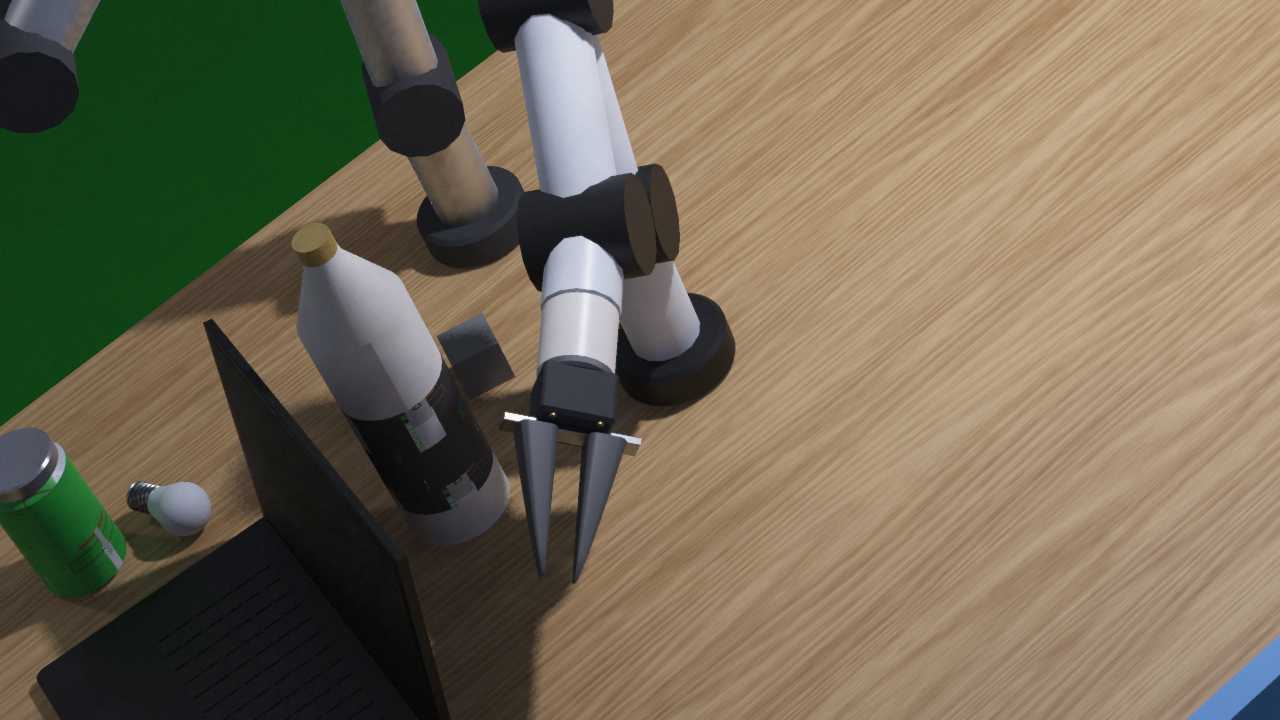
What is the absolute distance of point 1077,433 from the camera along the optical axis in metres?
2.12

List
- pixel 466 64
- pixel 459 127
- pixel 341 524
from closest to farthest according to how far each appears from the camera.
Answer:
pixel 341 524, pixel 459 127, pixel 466 64

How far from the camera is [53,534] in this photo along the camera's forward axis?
7.479 feet

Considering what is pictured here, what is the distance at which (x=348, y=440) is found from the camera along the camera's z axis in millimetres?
2367

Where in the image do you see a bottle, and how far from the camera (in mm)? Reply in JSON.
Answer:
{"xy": [397, 392], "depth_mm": 2124}

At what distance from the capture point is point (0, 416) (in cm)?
379.6

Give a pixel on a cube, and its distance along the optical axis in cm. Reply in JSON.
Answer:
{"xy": [476, 356], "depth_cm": 232.7}

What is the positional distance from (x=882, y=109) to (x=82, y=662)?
823mm

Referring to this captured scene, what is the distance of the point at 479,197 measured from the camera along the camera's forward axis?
244.0cm

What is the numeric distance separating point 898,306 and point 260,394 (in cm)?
52.3

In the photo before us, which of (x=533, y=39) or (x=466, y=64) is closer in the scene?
(x=533, y=39)

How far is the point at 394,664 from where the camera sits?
210.7 centimetres

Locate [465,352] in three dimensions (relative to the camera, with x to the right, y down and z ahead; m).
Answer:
(-0.145, -0.006, 2.330)

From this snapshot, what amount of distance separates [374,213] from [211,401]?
239mm

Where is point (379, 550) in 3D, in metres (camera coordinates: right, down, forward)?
(-0.183, 0.134, 1.979)

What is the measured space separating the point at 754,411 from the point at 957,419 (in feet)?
0.56

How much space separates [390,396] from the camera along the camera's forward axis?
6.970 feet

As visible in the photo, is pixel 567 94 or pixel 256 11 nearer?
pixel 567 94

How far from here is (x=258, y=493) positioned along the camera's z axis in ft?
7.52
